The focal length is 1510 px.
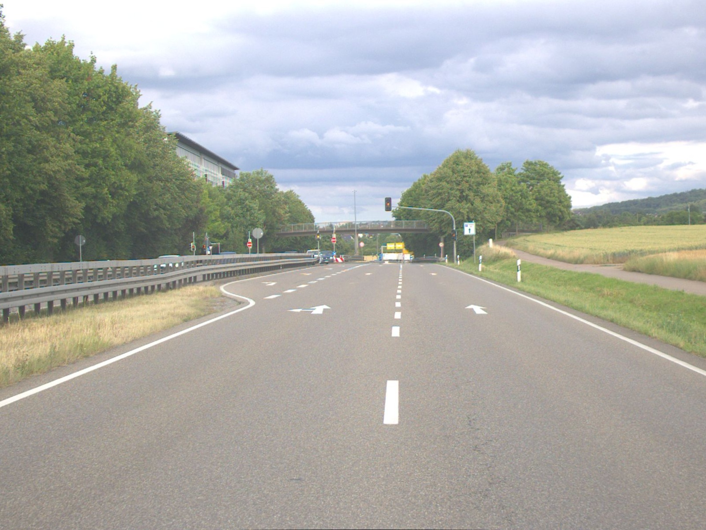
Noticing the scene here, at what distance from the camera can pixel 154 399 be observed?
14.5 meters

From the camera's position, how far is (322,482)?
9.59 metres

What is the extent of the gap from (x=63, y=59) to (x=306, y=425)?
219 ft

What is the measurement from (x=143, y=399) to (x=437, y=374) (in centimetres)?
418

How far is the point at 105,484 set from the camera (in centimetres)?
941

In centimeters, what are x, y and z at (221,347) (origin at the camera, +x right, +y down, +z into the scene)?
(-187, 117, 2157)

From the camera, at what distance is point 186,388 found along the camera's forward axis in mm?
15594

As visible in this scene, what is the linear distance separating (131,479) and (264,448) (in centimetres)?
170

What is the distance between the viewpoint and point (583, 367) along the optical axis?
1849 centimetres

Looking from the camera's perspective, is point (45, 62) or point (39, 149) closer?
point (39, 149)

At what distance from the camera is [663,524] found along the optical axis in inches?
322

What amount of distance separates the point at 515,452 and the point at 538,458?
0.43 meters

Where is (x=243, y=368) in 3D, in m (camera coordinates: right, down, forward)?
(-1.32, 1.23, 18.20)

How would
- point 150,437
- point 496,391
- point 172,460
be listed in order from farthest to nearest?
point 496,391 > point 150,437 > point 172,460

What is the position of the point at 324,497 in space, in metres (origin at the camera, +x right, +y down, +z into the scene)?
(-0.17, 1.37, 8.97)

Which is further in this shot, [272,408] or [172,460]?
[272,408]

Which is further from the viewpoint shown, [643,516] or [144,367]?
[144,367]

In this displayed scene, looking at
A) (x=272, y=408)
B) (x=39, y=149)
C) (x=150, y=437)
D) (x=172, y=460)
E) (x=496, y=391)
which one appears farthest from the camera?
(x=39, y=149)

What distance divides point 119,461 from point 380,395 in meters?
4.92

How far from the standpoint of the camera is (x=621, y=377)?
17.0m

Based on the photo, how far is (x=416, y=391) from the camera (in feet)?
50.4

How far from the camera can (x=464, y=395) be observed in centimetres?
1499

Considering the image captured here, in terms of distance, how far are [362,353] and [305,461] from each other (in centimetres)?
995
